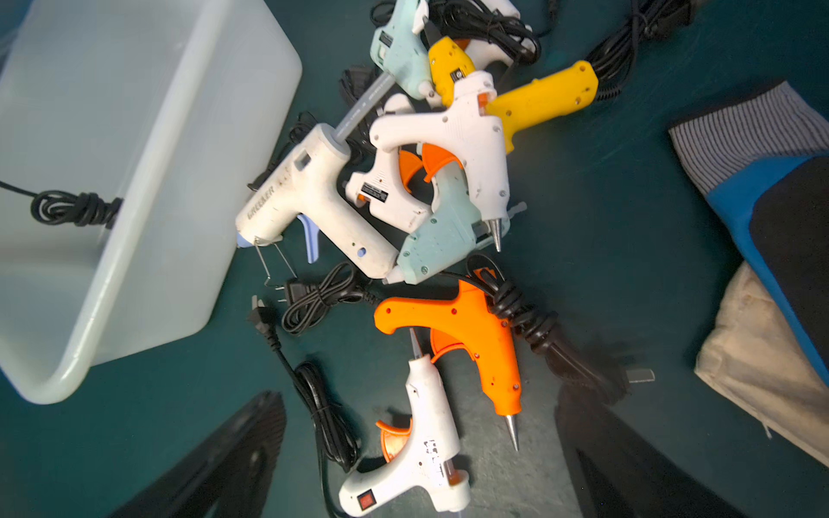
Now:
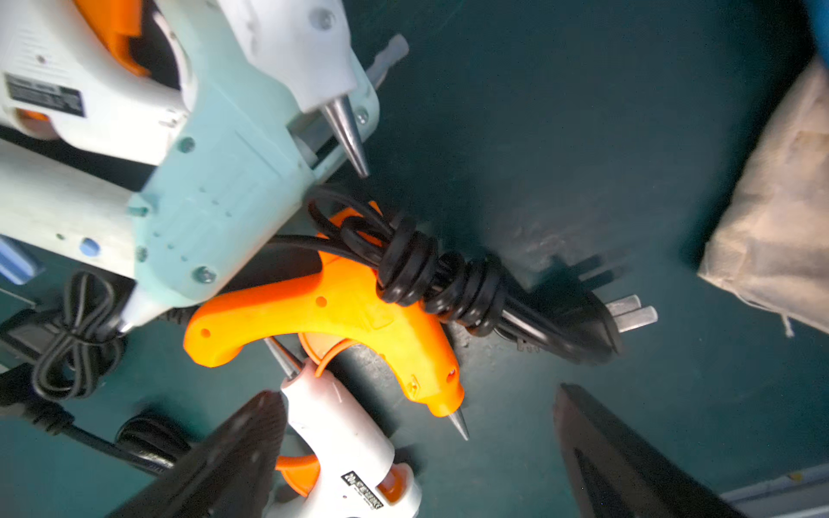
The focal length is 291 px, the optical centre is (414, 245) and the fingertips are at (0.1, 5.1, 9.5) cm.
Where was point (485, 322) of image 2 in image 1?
[544, 343]
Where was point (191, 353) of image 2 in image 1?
[376, 320]
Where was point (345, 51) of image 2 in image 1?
[508, 205]
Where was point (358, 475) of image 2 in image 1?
[435, 446]
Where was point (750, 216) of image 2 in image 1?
[721, 337]
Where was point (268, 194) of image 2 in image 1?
[457, 246]
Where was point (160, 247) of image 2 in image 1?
[414, 253]
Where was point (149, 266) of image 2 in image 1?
[408, 258]
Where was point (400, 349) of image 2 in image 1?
[489, 355]
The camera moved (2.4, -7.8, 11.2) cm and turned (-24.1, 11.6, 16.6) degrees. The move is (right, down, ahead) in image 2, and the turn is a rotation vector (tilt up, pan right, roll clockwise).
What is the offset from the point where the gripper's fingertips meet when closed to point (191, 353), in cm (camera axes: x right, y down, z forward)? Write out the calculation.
In image 1: (376, 320)
Lens distortion: small
With the camera's turn undone = (376, 320) rotated by (24.1, -11.6, -16.6) degrees = (321, 214)
Disparity in y = 214 - 353 = -139 px
Pixels from centre = 214 - 245 = -31 px
Depth = (focal length * move down - pixels from centre * move ahead) / disparity = (291 * (-7.8) - (-31) * 11.2) / (-139) = (-2269.8 - (-347.2)) / (-139) = -1922.6 / (-139) = 13.8 cm
Right of the camera: about -10.6 cm
Down from the camera: about 4.8 cm
From the fingertips = (right, down, depth) - fingertips = (-10.6, 4.8, 13.8) - (0.1, 5.1, 9.5) = (-10.7, -0.3, 4.3) cm
Is that point where the fingertips would close? no
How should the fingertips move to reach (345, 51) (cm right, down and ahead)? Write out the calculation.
In image 1: (508, 205)
Lens distortion: small
With the camera's turn undone = (508, 205) rotated by (24.1, -11.6, -16.6) degrees = (420, 48)
Disparity in x = 420 - 345 = 75 px
Pixels from centre = 420 - 414 = 6 px
Depth = (focal length * move right - pixels from centre * move ahead) / disparity = (291 * 2.4 - 6 * 11.2) / 75 = (698.4 - 67.2) / 75 = 631.2 / 75 = 8.4 cm
Right of the camera: about -2.0 cm
Down from the camera: about -5.2 cm
From the fingertips = (right, down, depth) - fingertips = (-2.0, -5.2, 8.4) - (0.1, 5.1, 9.5) = (-2.1, -10.3, -1.1) cm
Is that point where the fingertips would close? no
